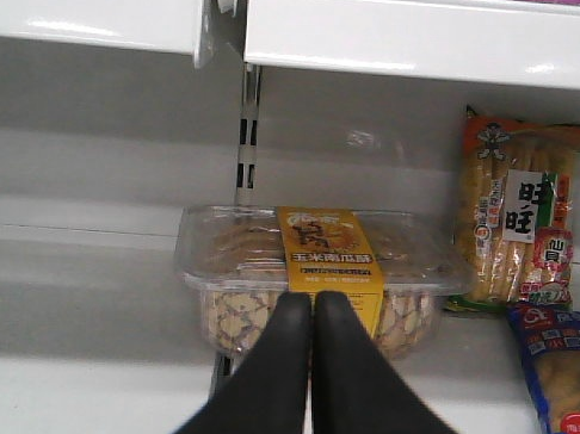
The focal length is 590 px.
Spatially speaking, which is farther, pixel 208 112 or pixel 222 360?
pixel 208 112

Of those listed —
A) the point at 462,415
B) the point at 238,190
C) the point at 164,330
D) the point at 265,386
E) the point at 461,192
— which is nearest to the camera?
the point at 265,386

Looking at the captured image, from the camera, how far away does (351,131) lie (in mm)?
614

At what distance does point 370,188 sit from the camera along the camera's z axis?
0.638 meters

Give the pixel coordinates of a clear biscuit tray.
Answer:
(232, 266)

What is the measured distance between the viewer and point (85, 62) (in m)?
0.593

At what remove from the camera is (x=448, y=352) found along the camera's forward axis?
0.519 meters

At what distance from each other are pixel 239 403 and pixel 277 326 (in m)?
0.024

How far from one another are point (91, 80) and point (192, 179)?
14.1 centimetres

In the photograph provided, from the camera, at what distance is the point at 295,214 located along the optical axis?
1.795 feet

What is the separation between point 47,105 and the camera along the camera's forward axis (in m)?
0.609

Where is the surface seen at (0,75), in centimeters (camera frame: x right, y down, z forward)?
(-28.7, -14.1, 59.8)

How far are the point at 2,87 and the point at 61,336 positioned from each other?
26.6cm

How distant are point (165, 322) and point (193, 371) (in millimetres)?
75

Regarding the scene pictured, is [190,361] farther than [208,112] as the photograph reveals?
No

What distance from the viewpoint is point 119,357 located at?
49.0cm

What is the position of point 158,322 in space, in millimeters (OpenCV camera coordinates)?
(-117, 94, 538)

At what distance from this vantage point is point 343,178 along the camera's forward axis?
2.081ft
